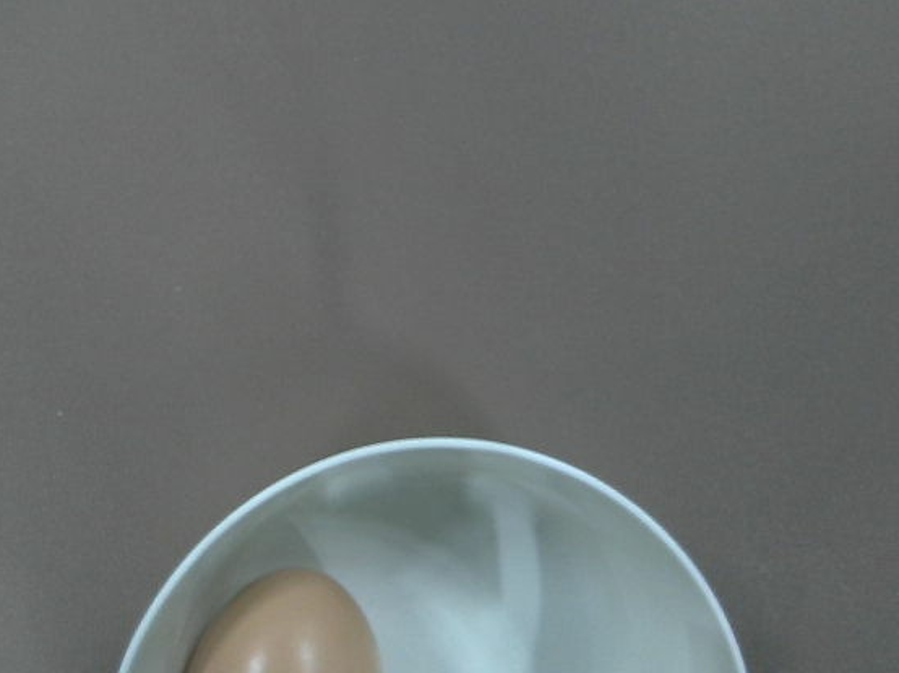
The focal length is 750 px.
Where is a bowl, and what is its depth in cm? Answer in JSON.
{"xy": [486, 555], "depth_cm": 18.2}
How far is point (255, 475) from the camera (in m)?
0.183
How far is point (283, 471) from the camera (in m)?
0.183
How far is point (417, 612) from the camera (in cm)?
18.1
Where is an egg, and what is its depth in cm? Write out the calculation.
Position in the image: (294, 623)
Edges: (211, 621), (365, 621)
Apparent size = 365 - 211 = 154 px
True size ~ 3.3 cm
Depth = focal length * true size / apparent size = 750 * 3.3 / 154 = 16.1 cm
